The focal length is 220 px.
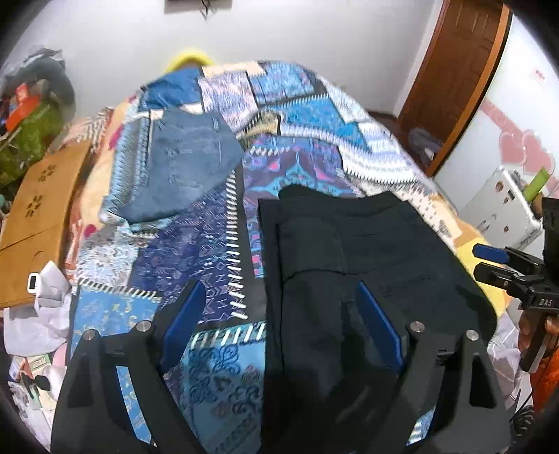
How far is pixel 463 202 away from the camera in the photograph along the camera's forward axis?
3.320 ft

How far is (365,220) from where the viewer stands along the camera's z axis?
0.720 ft

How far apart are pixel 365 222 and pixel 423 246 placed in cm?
7.5

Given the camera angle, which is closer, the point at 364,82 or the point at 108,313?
the point at 108,313

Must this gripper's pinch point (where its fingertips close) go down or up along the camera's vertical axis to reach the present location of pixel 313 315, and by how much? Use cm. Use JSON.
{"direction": "down", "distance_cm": 2.4}

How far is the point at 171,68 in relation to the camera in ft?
3.172

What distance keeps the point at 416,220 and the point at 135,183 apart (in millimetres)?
496

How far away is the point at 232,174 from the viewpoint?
1.028 feet

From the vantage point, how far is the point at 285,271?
155 millimetres

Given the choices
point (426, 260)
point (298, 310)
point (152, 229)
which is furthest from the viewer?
point (152, 229)

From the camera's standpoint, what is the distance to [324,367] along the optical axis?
111mm

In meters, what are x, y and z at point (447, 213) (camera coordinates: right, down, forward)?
(0.395, -0.028, 0.396)

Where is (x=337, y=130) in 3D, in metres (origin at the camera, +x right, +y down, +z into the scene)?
(0.136, -0.228, 0.465)

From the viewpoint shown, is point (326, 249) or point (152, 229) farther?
point (152, 229)

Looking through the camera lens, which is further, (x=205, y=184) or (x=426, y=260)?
(x=205, y=184)

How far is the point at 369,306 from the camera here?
90mm

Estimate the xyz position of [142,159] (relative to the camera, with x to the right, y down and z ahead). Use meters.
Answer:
(-0.315, -0.152, 0.399)

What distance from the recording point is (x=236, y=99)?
0.565m

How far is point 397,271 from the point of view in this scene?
0.178 m

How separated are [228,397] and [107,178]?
458 millimetres

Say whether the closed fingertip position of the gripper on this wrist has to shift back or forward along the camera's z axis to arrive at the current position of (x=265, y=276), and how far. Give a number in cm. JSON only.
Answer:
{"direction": "forward", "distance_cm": 5.6}

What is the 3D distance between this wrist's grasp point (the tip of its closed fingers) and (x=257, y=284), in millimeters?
64

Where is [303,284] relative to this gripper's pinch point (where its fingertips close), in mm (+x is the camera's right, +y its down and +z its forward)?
(16, 6, 12)

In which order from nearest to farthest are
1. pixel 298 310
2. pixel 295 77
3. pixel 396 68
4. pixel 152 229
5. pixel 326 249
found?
1. pixel 298 310
2. pixel 326 249
3. pixel 152 229
4. pixel 295 77
5. pixel 396 68

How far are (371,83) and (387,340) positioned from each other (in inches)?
89.04

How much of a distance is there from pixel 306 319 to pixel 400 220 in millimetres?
168

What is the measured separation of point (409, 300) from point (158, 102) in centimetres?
71.4
